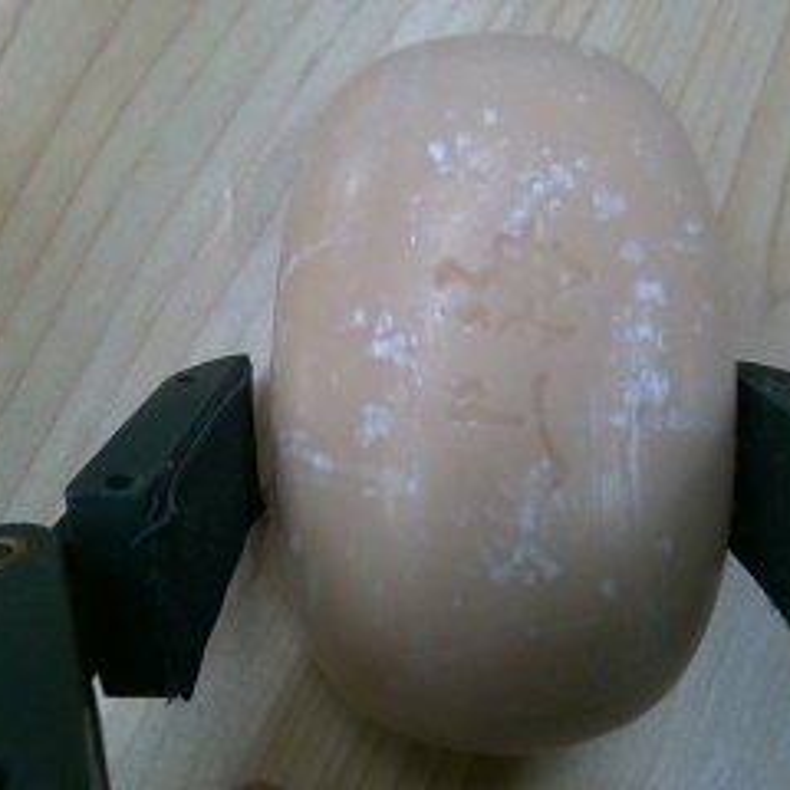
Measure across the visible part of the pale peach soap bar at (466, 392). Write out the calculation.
Physical size ≈ 4.9 cm
Edge pixels: (272, 384), (732, 404)
Apparent size = √((732 − 272)² + (404 − 384)²) = 460 px
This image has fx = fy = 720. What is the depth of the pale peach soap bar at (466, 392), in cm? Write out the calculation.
Distance = focal length × physical size / apparent size = 720 × 4.9 / 460 = 7.7 cm
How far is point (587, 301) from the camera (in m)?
0.071
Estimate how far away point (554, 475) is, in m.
0.069
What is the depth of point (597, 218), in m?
0.073
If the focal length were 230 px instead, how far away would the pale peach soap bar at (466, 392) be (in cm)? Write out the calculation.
Distance = focal length × physical size / apparent size = 230 × 4.9 / 460 = 2.5 cm
